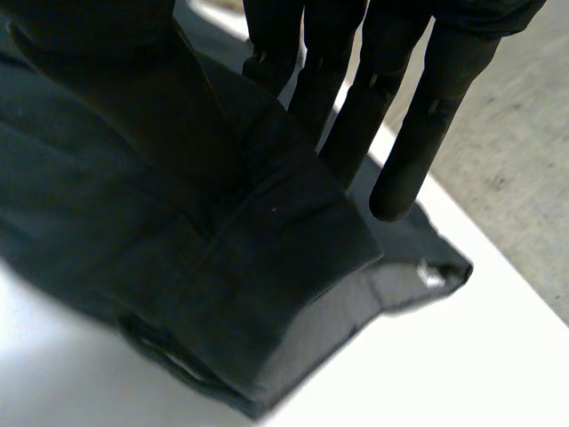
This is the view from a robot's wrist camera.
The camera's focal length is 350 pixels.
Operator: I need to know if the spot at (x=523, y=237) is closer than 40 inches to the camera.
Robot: yes
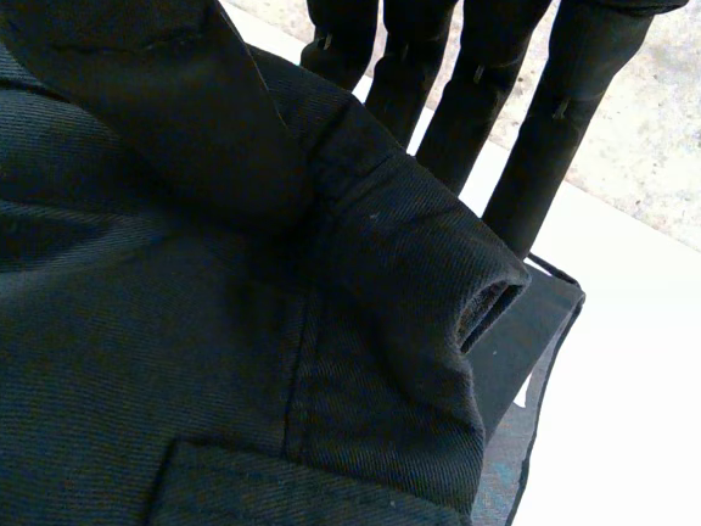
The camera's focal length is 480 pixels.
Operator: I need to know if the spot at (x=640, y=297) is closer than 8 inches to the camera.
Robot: no
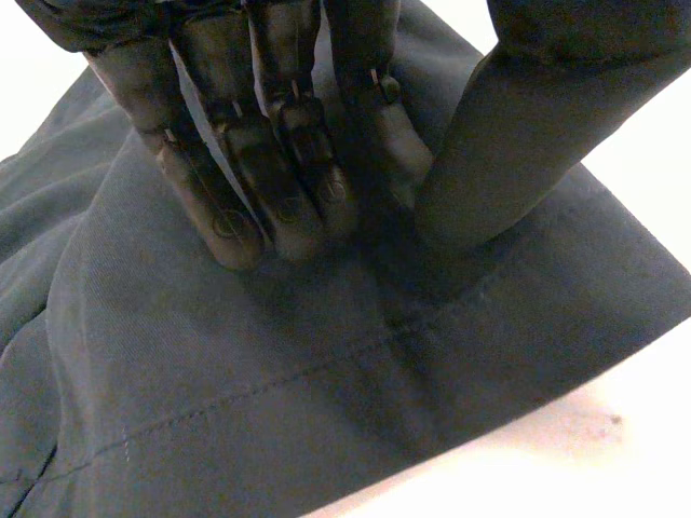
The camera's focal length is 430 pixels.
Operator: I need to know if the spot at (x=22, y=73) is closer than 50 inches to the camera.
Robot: yes
